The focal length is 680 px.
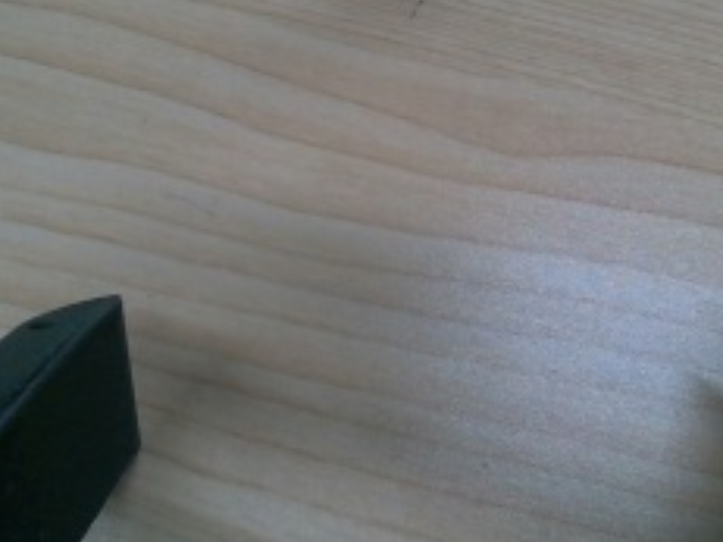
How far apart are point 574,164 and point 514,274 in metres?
0.015

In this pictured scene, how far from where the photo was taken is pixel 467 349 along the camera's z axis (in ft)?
0.217

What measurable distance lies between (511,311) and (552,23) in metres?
0.038

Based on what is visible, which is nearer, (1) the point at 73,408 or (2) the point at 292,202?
(1) the point at 73,408

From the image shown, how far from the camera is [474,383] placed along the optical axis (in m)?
0.065

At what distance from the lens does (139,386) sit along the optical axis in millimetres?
66

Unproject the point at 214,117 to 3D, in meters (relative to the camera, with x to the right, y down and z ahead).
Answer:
(-0.017, -0.017, 0.078)

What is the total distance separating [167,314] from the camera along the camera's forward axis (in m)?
0.069

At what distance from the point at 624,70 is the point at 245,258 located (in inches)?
1.92

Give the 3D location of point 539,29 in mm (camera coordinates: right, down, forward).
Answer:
(22, -29, 81)

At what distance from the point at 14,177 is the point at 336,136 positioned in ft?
0.117

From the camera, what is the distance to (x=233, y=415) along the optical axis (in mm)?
65

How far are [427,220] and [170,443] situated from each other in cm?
3.4

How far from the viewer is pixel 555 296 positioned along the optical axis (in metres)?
0.068

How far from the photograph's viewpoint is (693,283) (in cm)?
6.8

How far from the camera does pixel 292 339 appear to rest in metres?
0.067

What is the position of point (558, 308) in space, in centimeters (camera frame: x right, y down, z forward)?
(2.0, 0.4, 6.7)

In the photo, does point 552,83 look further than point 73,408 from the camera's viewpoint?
Yes

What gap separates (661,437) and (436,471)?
0.070 feet

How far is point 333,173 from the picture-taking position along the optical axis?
7.4cm
